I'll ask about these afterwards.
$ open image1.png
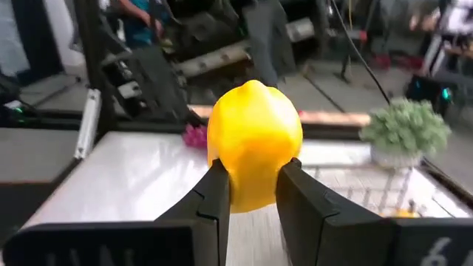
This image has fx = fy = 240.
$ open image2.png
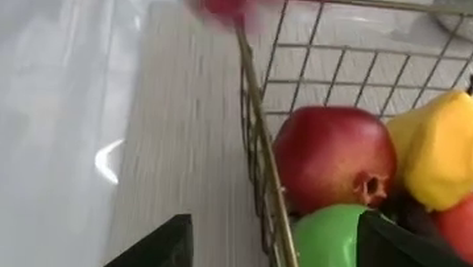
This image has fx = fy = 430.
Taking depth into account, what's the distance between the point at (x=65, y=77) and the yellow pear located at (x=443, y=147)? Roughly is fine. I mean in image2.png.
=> about 0.3 m
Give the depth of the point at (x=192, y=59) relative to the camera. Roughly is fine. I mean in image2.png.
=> about 0.4 m
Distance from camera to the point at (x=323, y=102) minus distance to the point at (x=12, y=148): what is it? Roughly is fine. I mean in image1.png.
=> about 2.7 m
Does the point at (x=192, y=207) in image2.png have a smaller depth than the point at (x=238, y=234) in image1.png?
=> yes
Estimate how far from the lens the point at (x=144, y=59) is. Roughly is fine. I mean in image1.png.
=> about 0.2 m
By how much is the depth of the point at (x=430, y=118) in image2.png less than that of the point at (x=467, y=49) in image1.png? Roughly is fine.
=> 2.5 m
